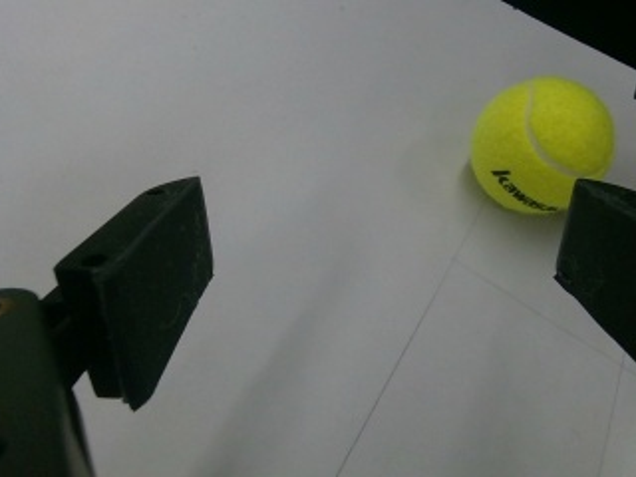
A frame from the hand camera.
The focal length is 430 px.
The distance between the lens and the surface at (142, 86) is two hundred thirty-six millimetres.
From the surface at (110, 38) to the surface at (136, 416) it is two hundred four millimetres.
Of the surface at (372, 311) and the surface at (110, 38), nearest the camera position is the surface at (372, 311).
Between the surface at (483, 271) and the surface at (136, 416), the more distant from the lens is the surface at (483, 271).
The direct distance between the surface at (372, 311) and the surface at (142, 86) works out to one hundred sixty-nine millimetres.
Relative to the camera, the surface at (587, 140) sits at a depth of one hundred seventy-seven millimetres.
